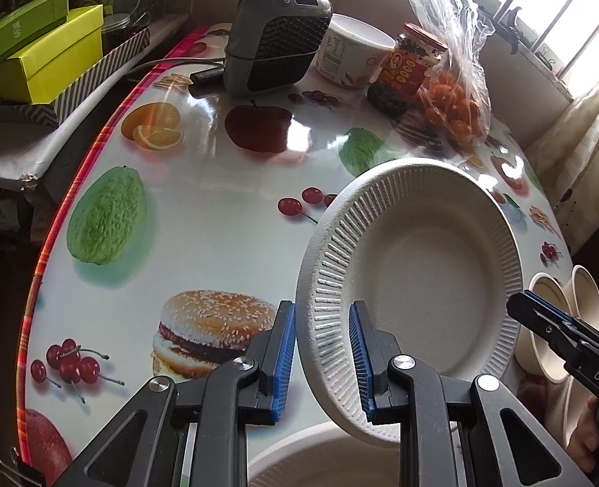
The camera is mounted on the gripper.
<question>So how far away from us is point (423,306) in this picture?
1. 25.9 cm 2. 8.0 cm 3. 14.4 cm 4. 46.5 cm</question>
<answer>3.</answer>
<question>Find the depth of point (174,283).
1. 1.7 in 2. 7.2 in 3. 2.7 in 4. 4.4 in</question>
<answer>2.</answer>
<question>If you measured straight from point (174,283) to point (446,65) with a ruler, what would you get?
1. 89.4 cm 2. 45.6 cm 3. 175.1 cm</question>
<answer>2.</answer>
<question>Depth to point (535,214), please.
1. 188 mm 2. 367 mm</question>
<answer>2.</answer>
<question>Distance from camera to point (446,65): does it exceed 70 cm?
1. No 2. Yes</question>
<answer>1.</answer>
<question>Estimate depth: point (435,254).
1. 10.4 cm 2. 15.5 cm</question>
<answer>2.</answer>
